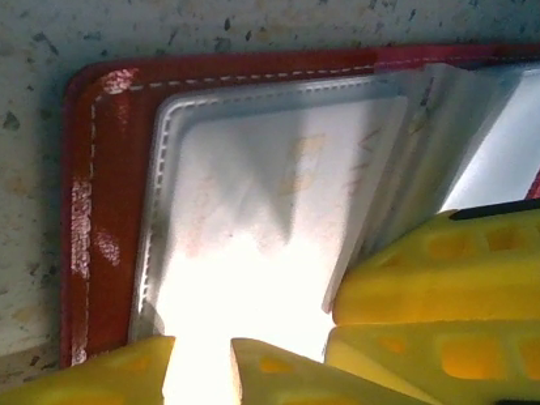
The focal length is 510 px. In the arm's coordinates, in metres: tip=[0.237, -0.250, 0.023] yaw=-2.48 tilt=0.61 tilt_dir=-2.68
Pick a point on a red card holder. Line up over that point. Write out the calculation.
Red card holder: pixel (113, 98)
Where the gripper would land: (180, 335)
Gap right in the image ≈ -0.008 m
Gap up in the image ≈ 0.052 m
Image right, in the arm's axes = (cos(yaw), sin(yaw)) = (cos(-2.48), sin(-2.48)) = (-0.789, -0.614)
Image up, in the arm's axes = (-sin(yaw), cos(yaw)) = (0.614, -0.789)
Move = gap right * image right + gap up * image up = -0.008 * (-0.789, -0.614) + 0.052 * (0.614, -0.789) = (0.038, -0.036) m
Target = tip + move = (0.237, -0.250) + (0.038, -0.036) = (0.275, -0.286) m
Distance to move = sqrt(0.038^2 + (-0.036)^2) = 0.052 m
Lined up to begin with (within 0.02 m)? 0.052 >= 0.02, so no
